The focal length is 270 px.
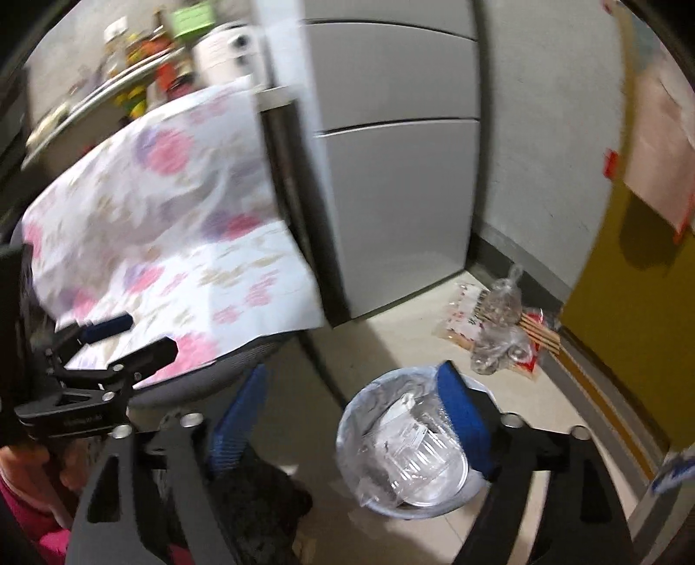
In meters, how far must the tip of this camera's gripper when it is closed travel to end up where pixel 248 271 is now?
0.325

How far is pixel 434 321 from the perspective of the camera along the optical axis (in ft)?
2.835

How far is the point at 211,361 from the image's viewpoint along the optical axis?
28.4 centimetres

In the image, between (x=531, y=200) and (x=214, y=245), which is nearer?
(x=214, y=245)

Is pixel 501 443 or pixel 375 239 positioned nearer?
pixel 501 443

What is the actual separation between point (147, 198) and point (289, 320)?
45.6 cm

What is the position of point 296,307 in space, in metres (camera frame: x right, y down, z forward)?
(-0.066, 0.014, 0.330)

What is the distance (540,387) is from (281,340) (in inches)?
29.85

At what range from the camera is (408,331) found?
853 millimetres

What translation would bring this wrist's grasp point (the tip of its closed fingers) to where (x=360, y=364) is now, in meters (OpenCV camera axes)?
(0.029, 0.168, 0.658)

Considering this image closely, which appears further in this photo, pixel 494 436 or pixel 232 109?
pixel 232 109

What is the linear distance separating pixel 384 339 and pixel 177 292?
0.620 meters

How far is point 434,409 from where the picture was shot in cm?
47.4

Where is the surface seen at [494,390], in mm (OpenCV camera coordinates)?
(411, 271, 654)

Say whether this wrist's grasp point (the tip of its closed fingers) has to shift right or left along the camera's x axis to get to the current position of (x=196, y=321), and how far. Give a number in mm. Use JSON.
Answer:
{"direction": "left", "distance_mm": 220}

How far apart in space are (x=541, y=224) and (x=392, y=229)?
487mm

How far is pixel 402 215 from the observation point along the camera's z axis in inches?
28.06

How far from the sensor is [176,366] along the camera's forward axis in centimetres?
28.0

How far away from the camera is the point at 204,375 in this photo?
0.281m

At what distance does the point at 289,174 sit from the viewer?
67.2 centimetres

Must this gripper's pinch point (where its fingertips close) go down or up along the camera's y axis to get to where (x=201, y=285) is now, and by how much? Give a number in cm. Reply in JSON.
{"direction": "up", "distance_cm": 5.4}

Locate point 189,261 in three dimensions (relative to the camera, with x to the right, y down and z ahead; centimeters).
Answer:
(-34.3, -7.4, 49.4)

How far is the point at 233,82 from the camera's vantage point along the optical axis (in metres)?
0.404

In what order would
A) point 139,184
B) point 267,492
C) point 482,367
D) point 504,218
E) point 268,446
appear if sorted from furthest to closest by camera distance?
point 504,218 > point 482,367 > point 268,446 > point 139,184 > point 267,492

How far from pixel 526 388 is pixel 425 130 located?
0.770 m

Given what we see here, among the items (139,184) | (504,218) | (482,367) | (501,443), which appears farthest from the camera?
(504,218)

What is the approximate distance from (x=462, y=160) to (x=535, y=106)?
1.007 ft
